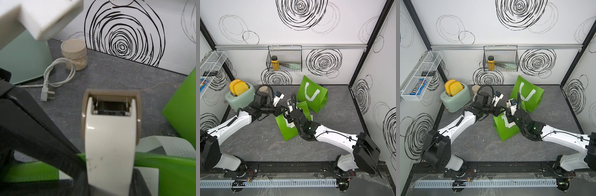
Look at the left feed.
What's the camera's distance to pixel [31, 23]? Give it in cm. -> 7.3 cm
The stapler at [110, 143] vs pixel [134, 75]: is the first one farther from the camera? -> No
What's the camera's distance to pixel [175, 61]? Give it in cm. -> 52.1 cm
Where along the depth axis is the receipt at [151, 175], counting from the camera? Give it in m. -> 0.111 m
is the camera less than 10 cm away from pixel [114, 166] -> Yes
